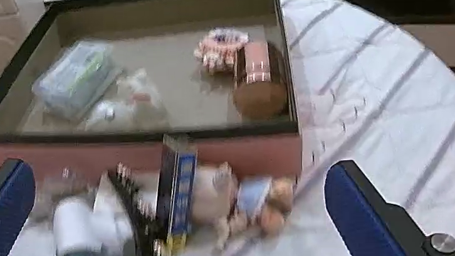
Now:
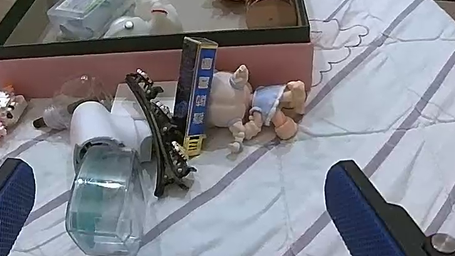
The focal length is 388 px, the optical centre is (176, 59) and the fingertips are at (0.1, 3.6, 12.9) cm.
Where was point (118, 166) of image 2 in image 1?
out of view
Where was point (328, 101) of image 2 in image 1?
[318, 189]
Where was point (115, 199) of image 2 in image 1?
out of view
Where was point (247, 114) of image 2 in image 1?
[232, 211]
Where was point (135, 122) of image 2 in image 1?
[117, 221]
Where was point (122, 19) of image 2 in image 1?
[104, 105]
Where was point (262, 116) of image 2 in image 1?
[247, 214]
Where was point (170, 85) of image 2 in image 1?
[152, 177]
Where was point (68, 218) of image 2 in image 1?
out of view
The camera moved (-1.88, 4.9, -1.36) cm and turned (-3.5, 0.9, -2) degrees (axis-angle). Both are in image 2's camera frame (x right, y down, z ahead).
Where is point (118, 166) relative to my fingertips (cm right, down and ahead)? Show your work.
In image 1: out of view, so can't triangulate
Depth by eye ≈ 21.5 cm
Right of the camera ≈ -3.4 cm
Down from the camera ≈ 6.1 cm
From the fingertips = (right, down, depth) − fingertips = (-3.4, 6.1, 21.5) − (0.1, 3.6, 12.9) = (-3.5, 2.5, 8.6) cm
Would closing now pinch that exact spot? no
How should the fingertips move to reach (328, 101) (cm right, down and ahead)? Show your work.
In image 1: (318, 189)
Lens distortion: too large to triangulate
Depth by eye ≈ 27.0 cm
Right of the camera ≈ 11.2 cm
Down from the camera ≈ 3.1 cm
From the fingertips = (right, down, depth) − fingertips = (11.2, 3.1, 27.0) − (0.1, 3.6, 12.9) = (11.1, -0.5, 14.1) cm
Would closing now pinch that exact spot? no
